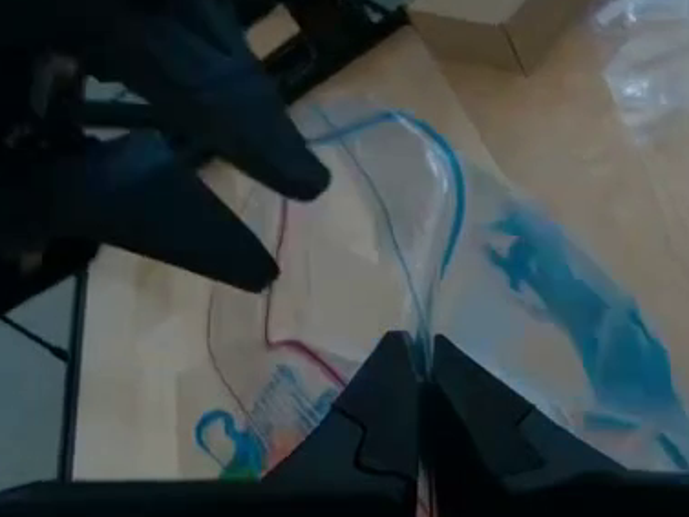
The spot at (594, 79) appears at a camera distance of 397 millimeters.
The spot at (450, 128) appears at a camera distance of 450 millimeters.
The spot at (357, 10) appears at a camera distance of 535 millimeters.
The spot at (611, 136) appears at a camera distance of 370 millimeters.
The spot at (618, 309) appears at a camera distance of 312 millimeters.
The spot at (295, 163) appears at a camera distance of 136 millimeters.
